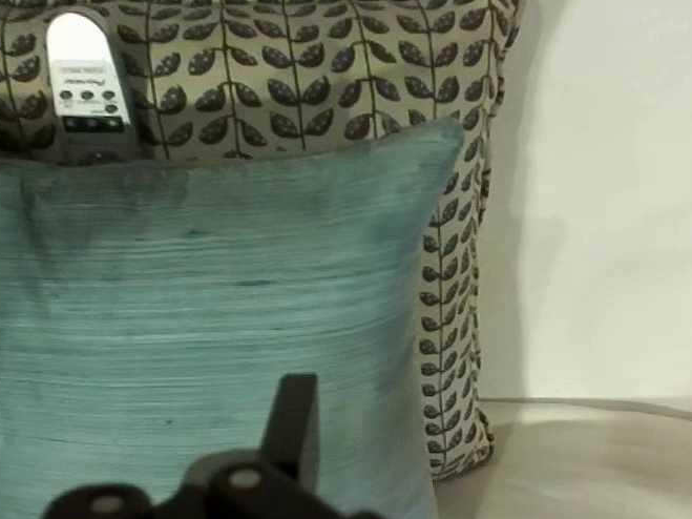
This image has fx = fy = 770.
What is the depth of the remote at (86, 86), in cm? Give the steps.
Real span ~ 4.1 cm
Endpoints: (53, 93), (123, 79)
Span in pixels = sqrt((123 - 53)**2 + (93 - 79)**2) = 71 px
Distance = focal length * real span / span in pixels = 770 * 4.1 / 71 = 44.5 cm
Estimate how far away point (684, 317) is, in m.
0.72
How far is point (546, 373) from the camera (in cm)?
75.3
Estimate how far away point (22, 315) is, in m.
0.38
